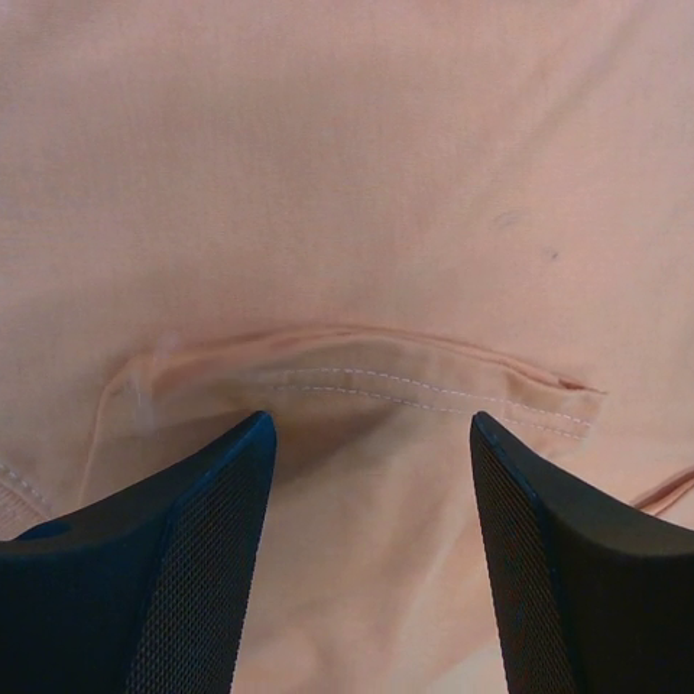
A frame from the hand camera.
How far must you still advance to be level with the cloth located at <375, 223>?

Roughly 4.4cm ahead of the tips.

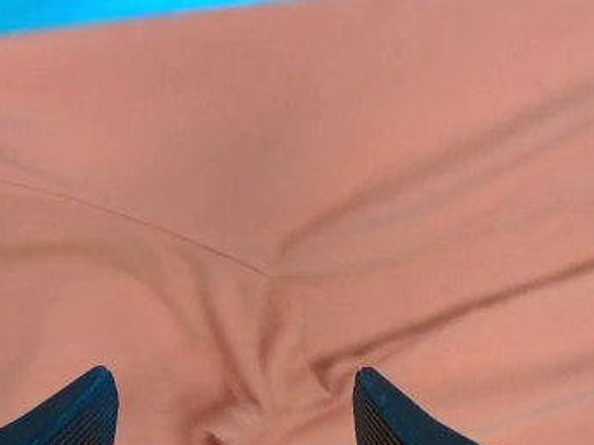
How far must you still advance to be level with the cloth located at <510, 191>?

Roughly 13.2cm ahead of the tips.

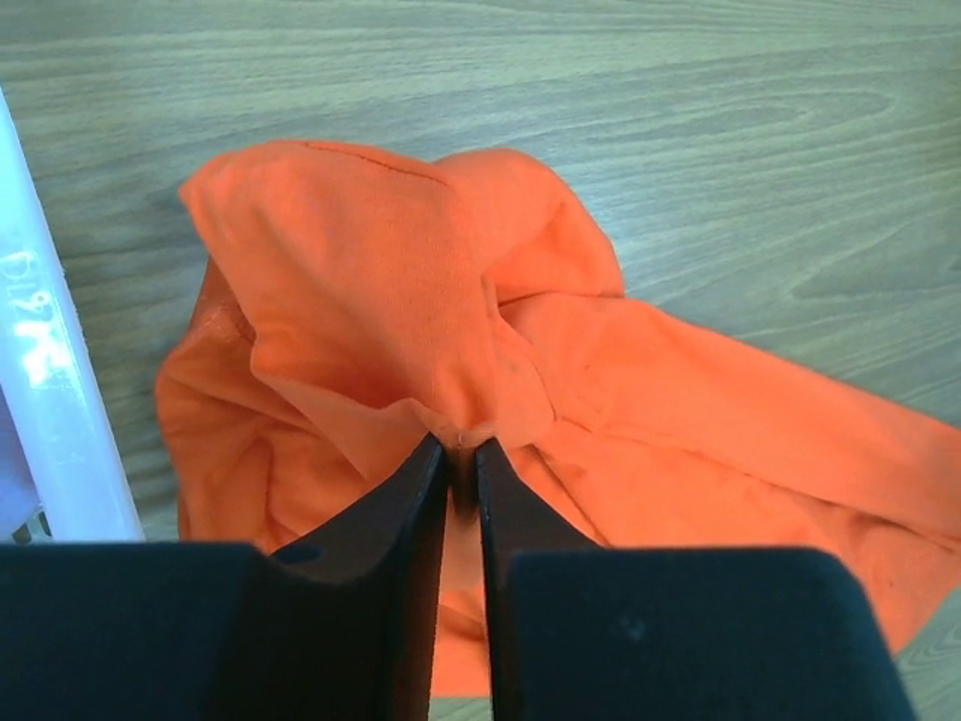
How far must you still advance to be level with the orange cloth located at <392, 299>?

Roughly 3.8cm ahead of the tips.

